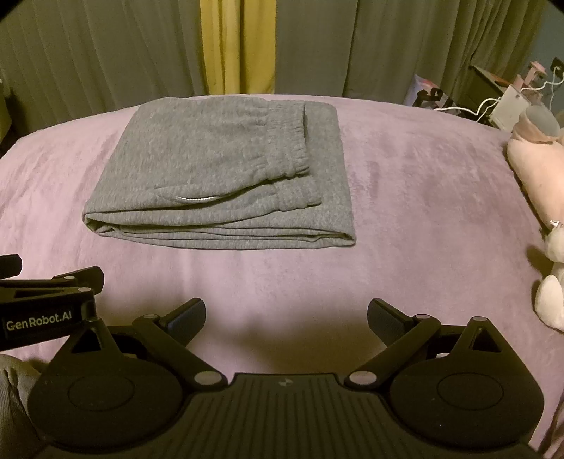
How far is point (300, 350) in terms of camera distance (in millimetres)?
257

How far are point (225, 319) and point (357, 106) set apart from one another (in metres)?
0.480

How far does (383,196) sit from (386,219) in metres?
0.040

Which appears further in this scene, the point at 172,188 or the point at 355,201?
the point at 355,201

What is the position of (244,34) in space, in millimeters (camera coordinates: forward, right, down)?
(840, -171, -865)

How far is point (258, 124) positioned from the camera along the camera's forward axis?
325 mm

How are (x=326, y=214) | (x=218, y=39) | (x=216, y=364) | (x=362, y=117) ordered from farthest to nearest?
1. (x=218, y=39)
2. (x=362, y=117)
3. (x=326, y=214)
4. (x=216, y=364)

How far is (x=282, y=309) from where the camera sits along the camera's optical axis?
0.913ft

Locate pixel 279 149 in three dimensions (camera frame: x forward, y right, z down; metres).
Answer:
(0.294, -0.007, -0.107)

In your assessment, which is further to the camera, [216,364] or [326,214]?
[326,214]

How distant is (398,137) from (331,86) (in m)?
0.839

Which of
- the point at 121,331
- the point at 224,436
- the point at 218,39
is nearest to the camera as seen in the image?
the point at 224,436

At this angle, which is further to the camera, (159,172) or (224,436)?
(159,172)

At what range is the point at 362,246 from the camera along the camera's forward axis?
320 millimetres

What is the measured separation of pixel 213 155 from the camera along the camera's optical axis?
297 millimetres

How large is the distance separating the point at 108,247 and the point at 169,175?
0.439 feet

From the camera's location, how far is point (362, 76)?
1.029 metres

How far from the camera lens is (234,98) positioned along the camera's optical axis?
34.8 cm

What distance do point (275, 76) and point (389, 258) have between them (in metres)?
1.068

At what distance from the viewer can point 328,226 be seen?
28.9 cm

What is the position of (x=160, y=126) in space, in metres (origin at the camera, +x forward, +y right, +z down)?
(0.322, -0.179, -0.165)

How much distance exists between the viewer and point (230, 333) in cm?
26.2

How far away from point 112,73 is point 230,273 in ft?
4.114
